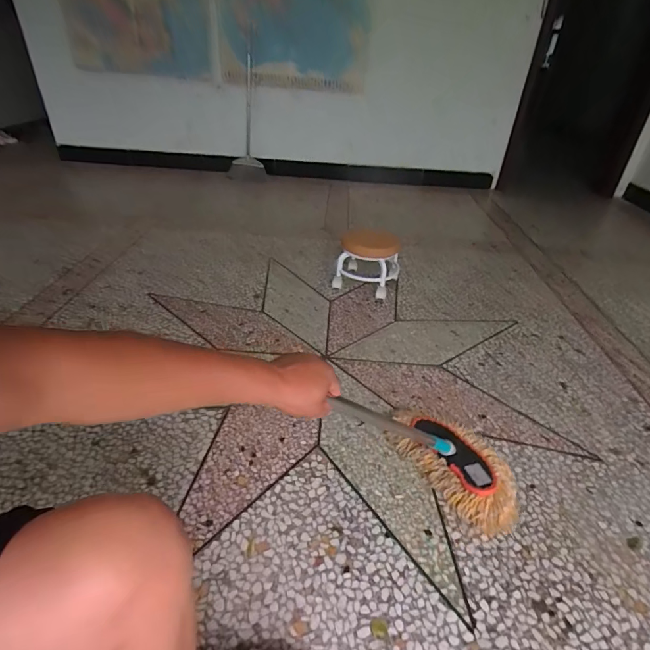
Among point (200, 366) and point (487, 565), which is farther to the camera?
point (487, 565)

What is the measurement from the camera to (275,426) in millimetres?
1133

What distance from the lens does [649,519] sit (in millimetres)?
968

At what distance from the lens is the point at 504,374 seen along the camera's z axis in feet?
4.53

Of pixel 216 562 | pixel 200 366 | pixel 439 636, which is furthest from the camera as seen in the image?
pixel 216 562

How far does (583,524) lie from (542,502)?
0.299ft

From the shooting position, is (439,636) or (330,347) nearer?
(439,636)

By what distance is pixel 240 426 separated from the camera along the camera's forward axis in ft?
3.70

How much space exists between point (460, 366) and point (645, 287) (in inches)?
58.74

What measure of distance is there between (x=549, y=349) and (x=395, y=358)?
630mm

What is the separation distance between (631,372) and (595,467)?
0.58 meters

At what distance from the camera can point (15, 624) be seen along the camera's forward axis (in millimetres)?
300

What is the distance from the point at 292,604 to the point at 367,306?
1.21 metres

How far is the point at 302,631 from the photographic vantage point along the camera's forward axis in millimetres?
732

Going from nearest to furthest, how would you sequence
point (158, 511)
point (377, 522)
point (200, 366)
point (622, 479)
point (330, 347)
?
point (158, 511), point (200, 366), point (377, 522), point (622, 479), point (330, 347)

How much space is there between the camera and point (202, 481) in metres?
0.97

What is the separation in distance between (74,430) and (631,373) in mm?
1847

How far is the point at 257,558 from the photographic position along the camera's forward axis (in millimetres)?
834

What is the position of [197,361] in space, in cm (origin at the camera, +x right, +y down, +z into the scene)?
(-13.5, 3.9, 42.2)

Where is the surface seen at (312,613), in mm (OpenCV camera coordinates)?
(-24, 545, 755)

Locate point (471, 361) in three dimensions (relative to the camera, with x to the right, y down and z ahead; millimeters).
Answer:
(527, 131, 1437)

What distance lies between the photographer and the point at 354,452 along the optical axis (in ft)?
3.50

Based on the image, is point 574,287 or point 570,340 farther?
point 574,287
